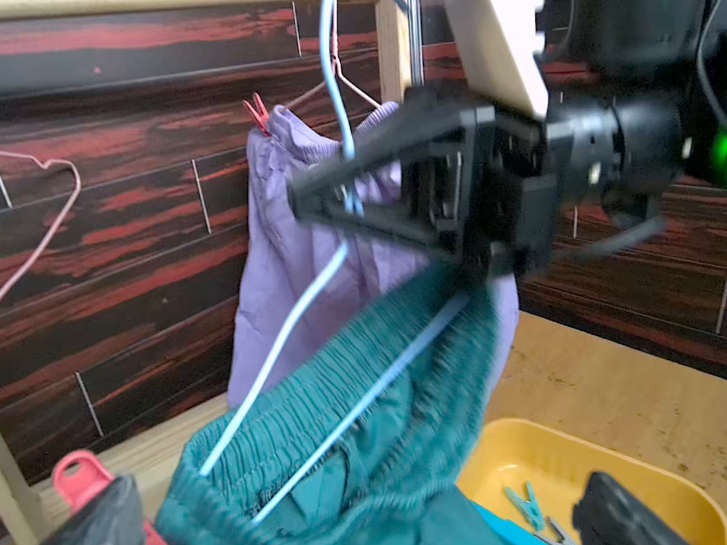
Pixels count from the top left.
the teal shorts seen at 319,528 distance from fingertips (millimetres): 137
